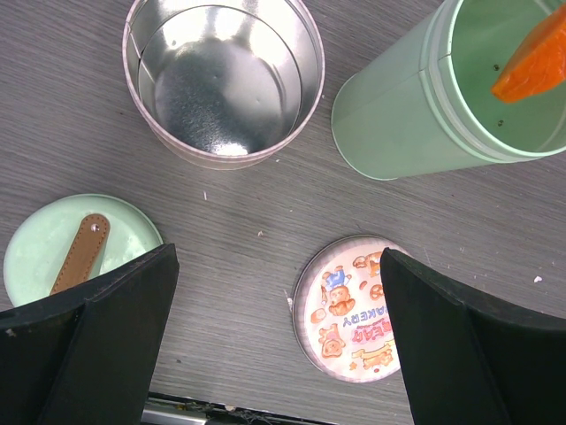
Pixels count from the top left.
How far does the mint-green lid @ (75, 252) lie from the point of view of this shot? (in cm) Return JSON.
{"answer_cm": 24.3}
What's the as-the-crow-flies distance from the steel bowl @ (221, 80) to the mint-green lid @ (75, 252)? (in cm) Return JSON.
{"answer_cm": 17.5}
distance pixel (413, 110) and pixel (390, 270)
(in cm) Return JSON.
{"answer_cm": 11.0}
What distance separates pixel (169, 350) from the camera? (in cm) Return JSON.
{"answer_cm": 29.0}
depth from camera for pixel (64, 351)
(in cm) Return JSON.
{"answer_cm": 7.2}
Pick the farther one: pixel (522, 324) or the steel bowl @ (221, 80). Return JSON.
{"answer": "steel bowl @ (221, 80)"}
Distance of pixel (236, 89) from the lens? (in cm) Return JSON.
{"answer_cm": 29.8}
